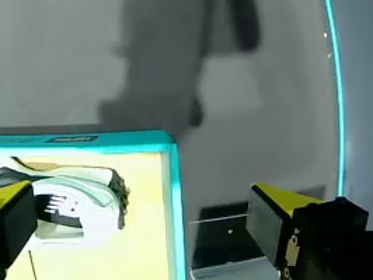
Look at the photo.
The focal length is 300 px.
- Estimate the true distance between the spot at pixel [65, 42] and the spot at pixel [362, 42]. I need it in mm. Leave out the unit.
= 1487
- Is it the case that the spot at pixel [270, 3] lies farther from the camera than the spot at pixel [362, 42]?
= Nope.
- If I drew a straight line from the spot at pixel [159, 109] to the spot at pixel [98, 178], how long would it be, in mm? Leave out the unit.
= 122
